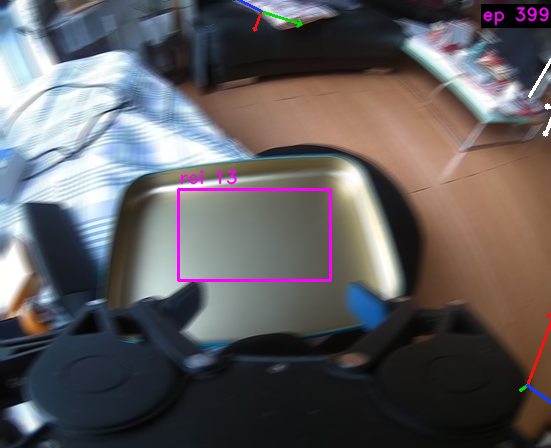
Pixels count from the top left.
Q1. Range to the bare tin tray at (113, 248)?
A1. Approximately 0.241 meters.

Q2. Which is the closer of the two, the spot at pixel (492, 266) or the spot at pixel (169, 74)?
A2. The spot at pixel (492, 266).

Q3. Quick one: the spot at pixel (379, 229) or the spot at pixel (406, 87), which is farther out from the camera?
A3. The spot at pixel (406, 87).

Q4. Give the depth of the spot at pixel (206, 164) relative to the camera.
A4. Approximately 0.304 meters.

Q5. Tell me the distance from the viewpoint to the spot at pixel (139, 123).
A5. Approximately 0.380 meters.

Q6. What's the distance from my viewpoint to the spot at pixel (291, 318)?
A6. Approximately 0.245 meters.

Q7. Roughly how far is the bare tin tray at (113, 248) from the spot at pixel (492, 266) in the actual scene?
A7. Approximately 1.065 meters.

